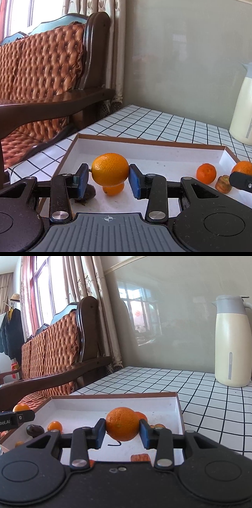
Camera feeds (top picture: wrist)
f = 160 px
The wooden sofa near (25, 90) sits 26.9 in from the camera.
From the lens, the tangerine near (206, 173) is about 10.2 in away.
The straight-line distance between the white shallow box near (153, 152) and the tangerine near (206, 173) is 4.5 in.
